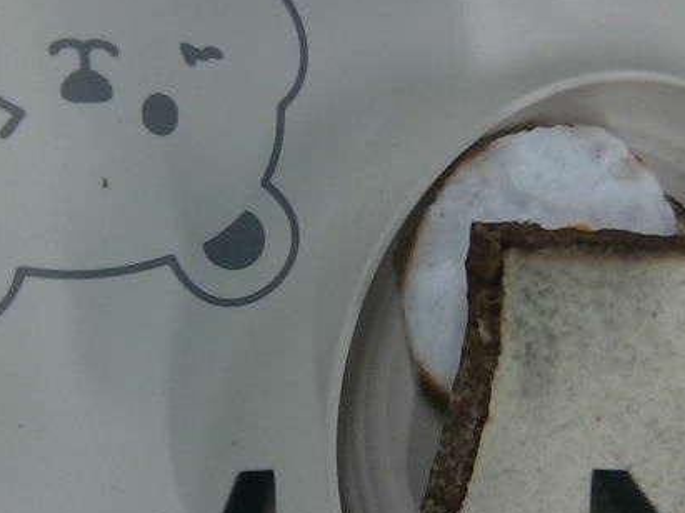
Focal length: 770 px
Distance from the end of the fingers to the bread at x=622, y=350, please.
0.072 meters

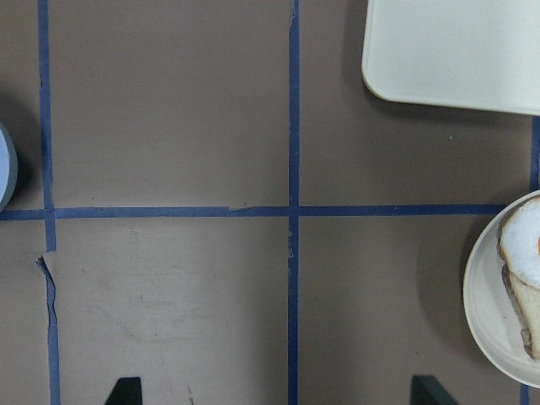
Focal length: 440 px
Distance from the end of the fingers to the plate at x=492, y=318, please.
0.370 meters

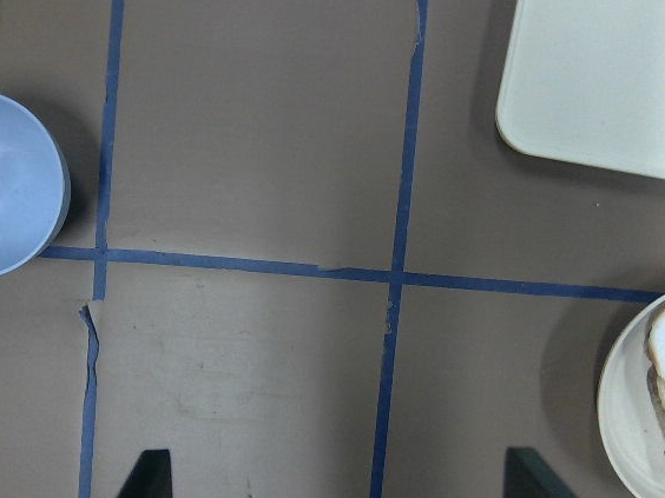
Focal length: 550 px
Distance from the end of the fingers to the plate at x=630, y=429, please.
0.388 meters

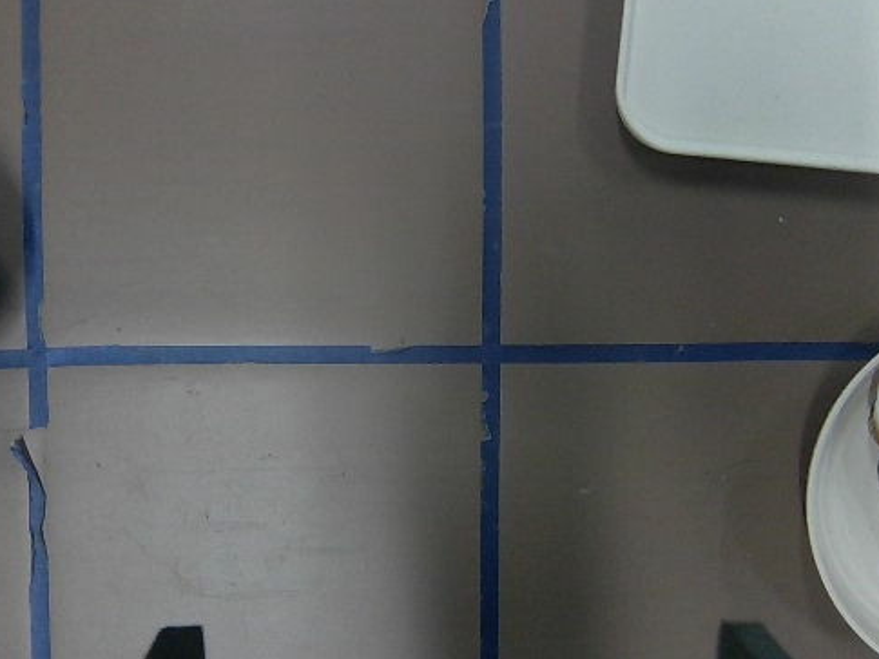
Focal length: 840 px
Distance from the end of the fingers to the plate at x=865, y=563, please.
0.382 meters

